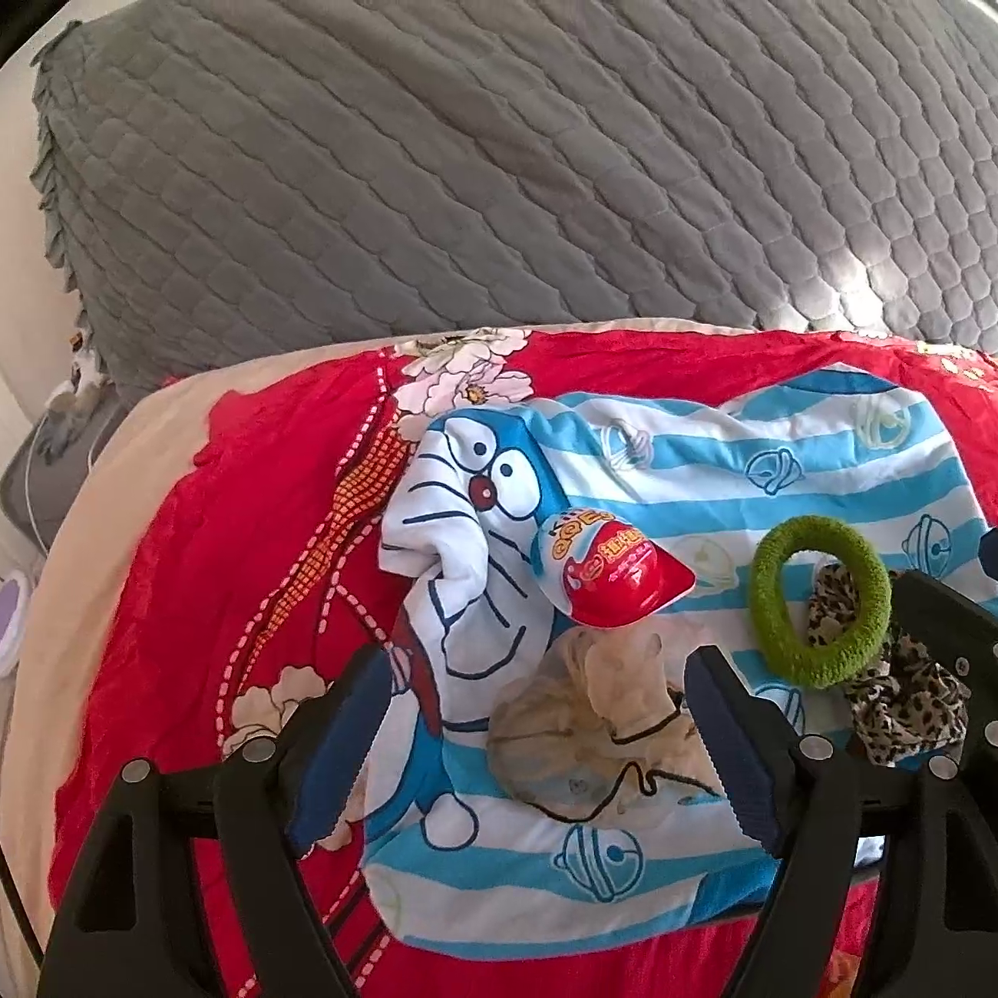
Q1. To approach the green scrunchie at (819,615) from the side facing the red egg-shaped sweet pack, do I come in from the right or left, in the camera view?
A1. Left.

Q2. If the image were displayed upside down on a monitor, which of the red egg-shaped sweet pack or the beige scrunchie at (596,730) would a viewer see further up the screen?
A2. The beige scrunchie.

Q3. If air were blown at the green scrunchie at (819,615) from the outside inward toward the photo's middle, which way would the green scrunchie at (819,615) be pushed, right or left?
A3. Left.

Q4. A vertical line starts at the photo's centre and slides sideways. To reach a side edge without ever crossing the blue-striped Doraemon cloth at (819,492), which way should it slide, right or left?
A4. Left.

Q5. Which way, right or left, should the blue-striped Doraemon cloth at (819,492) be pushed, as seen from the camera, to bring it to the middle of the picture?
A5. Left.

